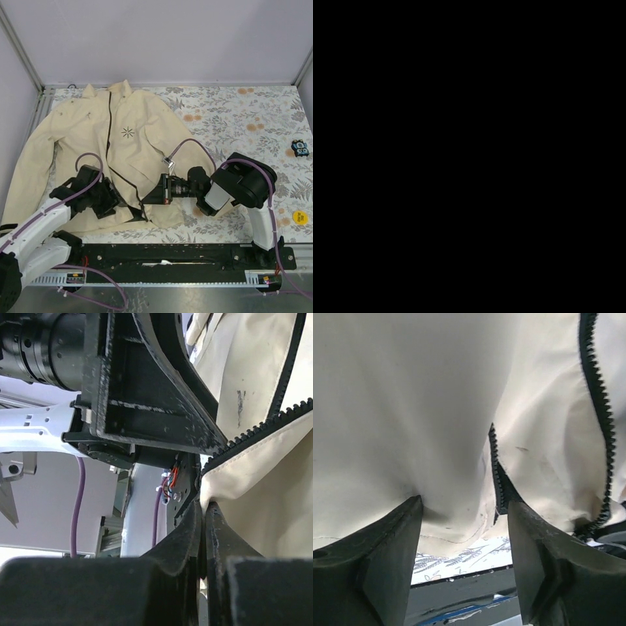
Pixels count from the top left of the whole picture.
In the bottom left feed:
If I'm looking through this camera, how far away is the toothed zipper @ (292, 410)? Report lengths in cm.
12.6 centimeters

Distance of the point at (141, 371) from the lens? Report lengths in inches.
7.4 inches

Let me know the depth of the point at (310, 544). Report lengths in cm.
13.6 centimeters

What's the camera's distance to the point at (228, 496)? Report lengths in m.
0.137 meters

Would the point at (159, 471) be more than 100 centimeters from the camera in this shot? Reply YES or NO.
NO

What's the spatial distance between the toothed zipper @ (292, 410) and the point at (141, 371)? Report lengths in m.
0.102 meters

